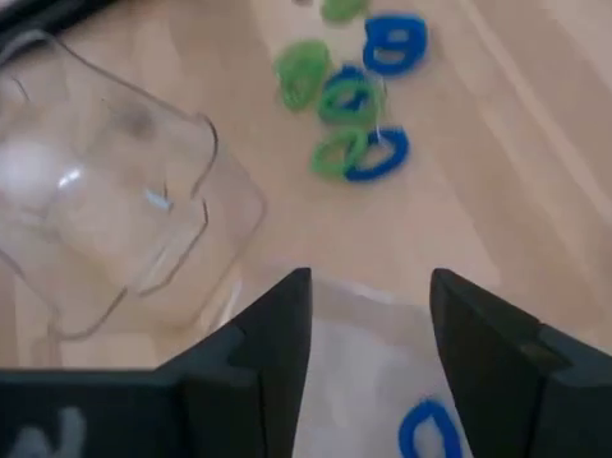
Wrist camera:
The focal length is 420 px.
Quick one: depth of the green keychain at (x=302, y=66), in centimetres? Tell me briefly.
Approximately 41.3 cm.
Quick check: width of the green keychain at (x=302, y=66), in centimetres? Tell me briefly.
5.0 cm
Depth reading at the blue keychain at (x=387, y=24), in centimetres? Tell me briefly.
About 40.6 cm from the camera.
